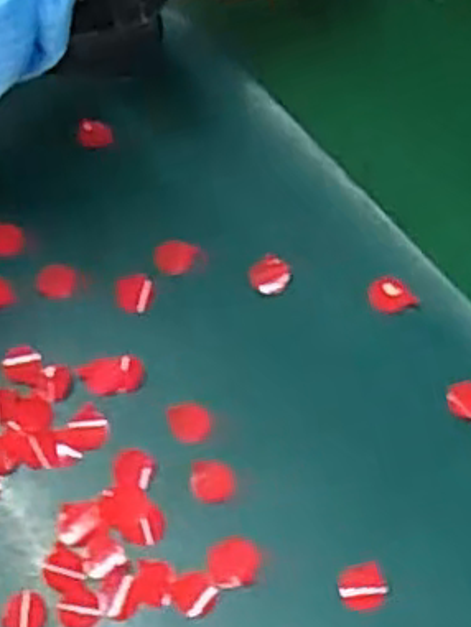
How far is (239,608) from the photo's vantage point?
14.99 inches

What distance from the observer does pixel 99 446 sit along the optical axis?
0.403 meters

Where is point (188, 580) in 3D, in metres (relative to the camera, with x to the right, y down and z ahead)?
(-0.018, 0.099, 0.383)

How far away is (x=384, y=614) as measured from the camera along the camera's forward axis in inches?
15.08

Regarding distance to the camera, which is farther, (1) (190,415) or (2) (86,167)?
(2) (86,167)

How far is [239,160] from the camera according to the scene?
0.463 m

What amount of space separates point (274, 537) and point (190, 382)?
0.069 metres

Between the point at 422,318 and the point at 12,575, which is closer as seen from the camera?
the point at 12,575

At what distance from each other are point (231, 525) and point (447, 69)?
1.694 feet

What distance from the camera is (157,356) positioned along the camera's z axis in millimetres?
421

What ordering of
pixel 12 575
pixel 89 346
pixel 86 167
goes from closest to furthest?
pixel 12 575 < pixel 89 346 < pixel 86 167

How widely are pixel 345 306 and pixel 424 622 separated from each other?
12.8 cm

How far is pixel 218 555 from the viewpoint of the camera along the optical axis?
387 millimetres

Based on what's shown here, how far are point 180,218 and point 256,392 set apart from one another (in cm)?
8.8

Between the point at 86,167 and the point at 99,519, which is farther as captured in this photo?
the point at 86,167

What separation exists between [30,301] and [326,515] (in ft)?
0.499

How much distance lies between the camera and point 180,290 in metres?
0.439

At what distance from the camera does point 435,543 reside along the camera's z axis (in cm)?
39.6

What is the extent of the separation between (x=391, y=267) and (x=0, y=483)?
18.5cm

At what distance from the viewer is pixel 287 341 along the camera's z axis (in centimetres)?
42.7

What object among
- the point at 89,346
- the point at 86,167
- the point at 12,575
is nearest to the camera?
the point at 12,575

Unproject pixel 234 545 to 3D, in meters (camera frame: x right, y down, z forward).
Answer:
(-0.001, 0.087, 0.389)

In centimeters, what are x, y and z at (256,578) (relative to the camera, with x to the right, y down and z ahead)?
(0.7, 9.8, 38.6)
